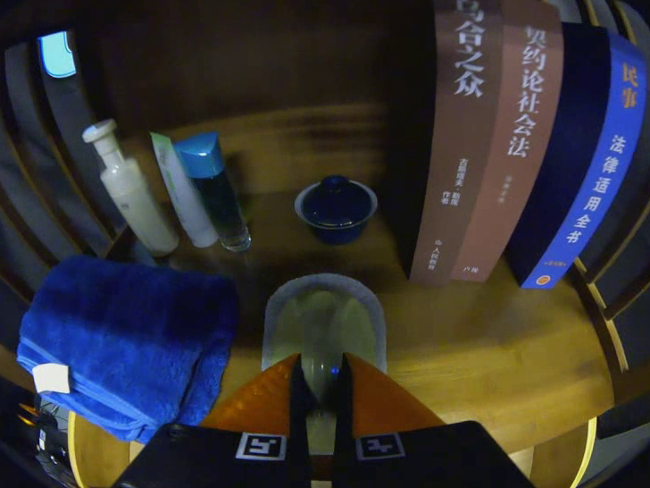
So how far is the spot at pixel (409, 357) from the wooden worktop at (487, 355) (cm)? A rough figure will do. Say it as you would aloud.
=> Six centimetres.
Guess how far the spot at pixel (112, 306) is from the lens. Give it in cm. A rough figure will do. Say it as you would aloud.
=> Seventeen centimetres.
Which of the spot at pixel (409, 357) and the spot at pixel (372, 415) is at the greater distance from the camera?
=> The spot at pixel (409, 357).
